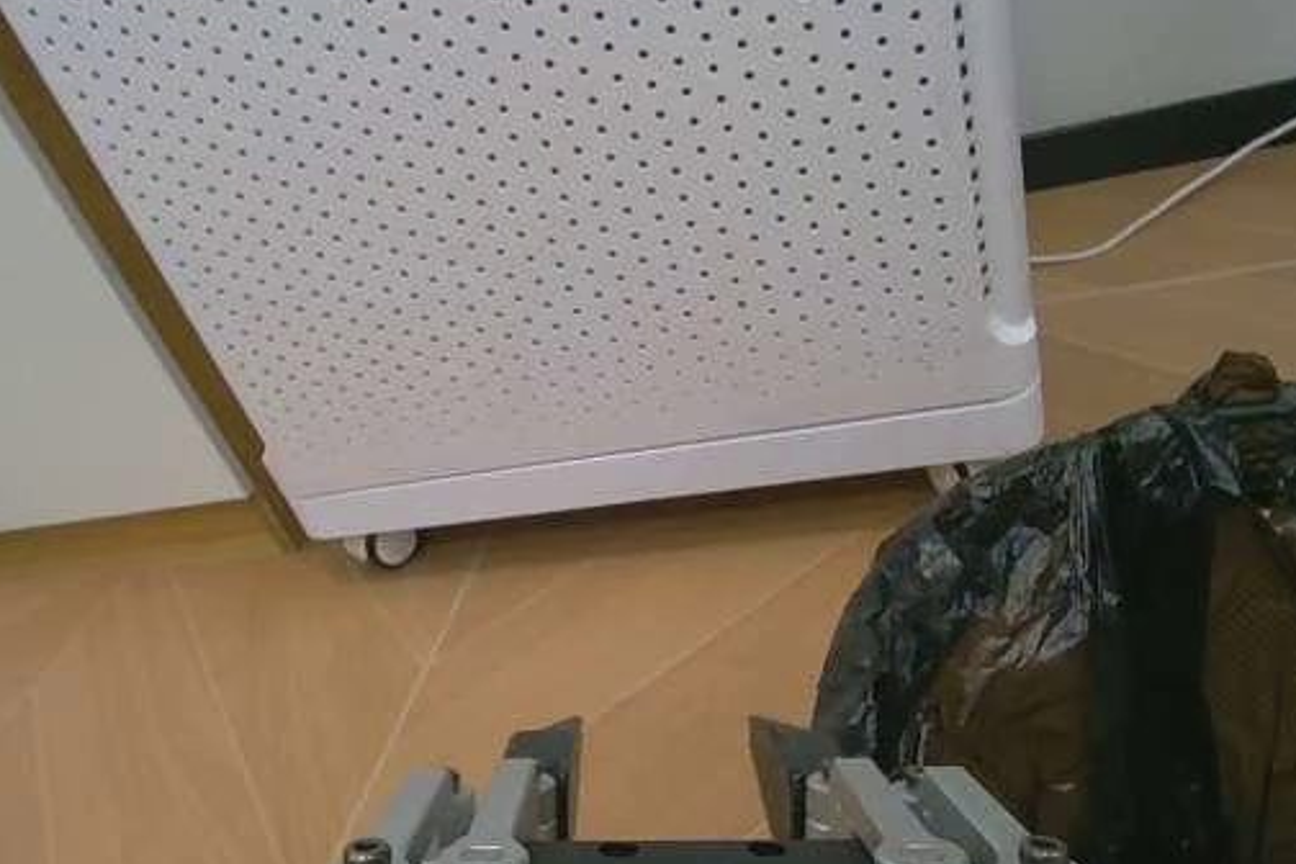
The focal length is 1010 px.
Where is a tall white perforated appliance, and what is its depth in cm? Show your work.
Location: (549, 199)
Edges: (129, 213), (1022, 213)
Apparent size = 1022 - 129 = 893 px
Actual size ~ 58.2 cm
Distance from the camera = focal length * actual size / apparent size = 1010 * 58.2 / 893 = 65.8 cm
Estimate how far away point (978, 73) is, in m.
0.53
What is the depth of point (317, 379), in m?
0.76
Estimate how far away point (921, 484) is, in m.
0.74
